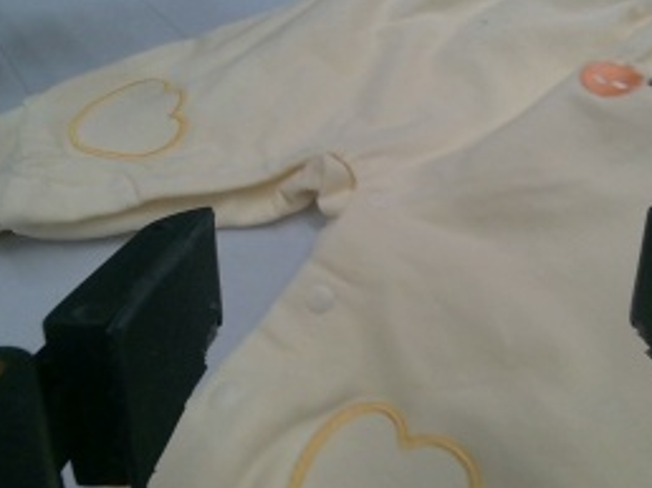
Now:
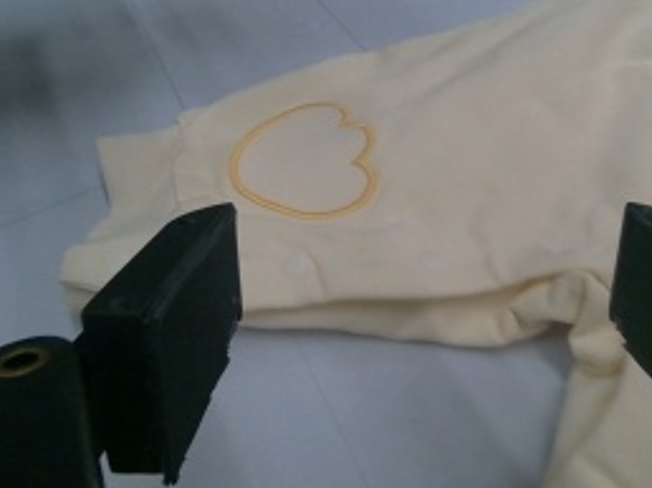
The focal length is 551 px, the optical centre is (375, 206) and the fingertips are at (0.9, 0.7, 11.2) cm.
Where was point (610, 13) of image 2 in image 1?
out of view
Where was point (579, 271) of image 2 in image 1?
[321, 153]
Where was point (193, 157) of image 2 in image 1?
[37, 125]
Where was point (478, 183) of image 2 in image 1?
[264, 115]
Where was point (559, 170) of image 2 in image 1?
[328, 101]
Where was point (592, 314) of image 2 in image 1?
[332, 181]
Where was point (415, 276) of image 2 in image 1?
[208, 179]
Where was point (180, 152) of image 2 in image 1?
[25, 124]
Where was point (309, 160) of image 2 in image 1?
[135, 119]
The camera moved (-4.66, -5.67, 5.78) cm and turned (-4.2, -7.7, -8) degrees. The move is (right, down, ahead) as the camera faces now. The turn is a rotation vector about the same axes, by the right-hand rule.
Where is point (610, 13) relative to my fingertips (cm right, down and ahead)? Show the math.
Same point in image 1: out of view, so can't triangulate
Depth by eye ≈ 24.4 cm
Right of the camera = (x − centre x) × depth / focal length = (610 − 375) × 24.4 / 551 = 10.4 cm
Down from the camera = (y − centre y) × depth / focal length = (13 − 206) × 24.4 / 551 = -8.5 cm
From the fingertips = (right, down, depth) − fingertips = (10.4, -8.5, 24.4) − (0.9, 0.7, 11.2) = (9.5, -9.2, 13.2) cm
Between the fingers? no
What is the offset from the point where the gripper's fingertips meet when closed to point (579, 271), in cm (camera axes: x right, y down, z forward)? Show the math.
Same point in image 1: (321, 153)
Lens distortion: small
Without the rotation = (321, 153) rotated by (4.2, 7.7, 8) degrees = (406, 110)
Disparity in x = 406 − 579 = -173 px
Pixels from centre = 406 − 375 = 31 px
Depth = (focal length × move right − pixels from centre × move ahead) / disparity = (551 × (-4.66) − 31 × 5.78) / (-173) = (-2567.66 − 179.18) / (-173) = -2746.84 / (-173) = 15.9 cm
Right of the camera = (x − centre x) × depth / focal length = (579 − 375) × 15.9 / 551 = 5.9 cm
Down from the camera = (y − centre y) × depth / focal length = (271 − 206) × 15.9 / 551 = 1.9 cm
From the fingertips = (right, down, depth) − fingertips = (5.9, 1.9, 15.9) − (0.9, 0.7, 11.2) = (5.0, 1.2, 4.7) cm
Between the fingers? no
